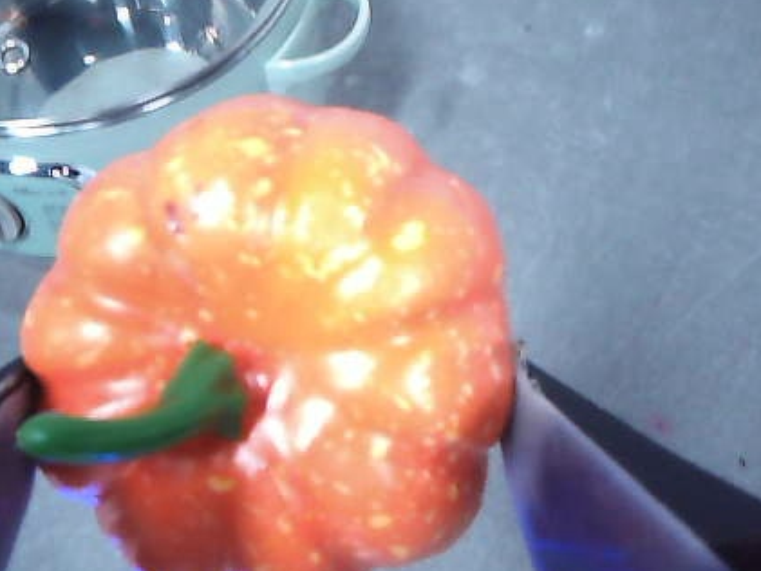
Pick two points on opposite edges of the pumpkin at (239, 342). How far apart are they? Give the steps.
Real size: about 7.6 cm
Edges: (24, 325), (512, 364)
Size in pixels = sqrt((512 - 24)^2 + (364 - 325)^2) = 490 px
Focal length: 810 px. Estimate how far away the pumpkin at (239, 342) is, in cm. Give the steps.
Depth = focal length * real size / size in pixels = 810 * 7.6 / 490 = 12.6 cm
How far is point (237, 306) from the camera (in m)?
0.12
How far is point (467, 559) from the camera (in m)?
0.37
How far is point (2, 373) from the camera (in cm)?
12.9
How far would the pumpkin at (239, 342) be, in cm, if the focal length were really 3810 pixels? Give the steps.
Depth = focal length * real size / size in pixels = 3810 * 7.6 / 490 = 59.1 cm
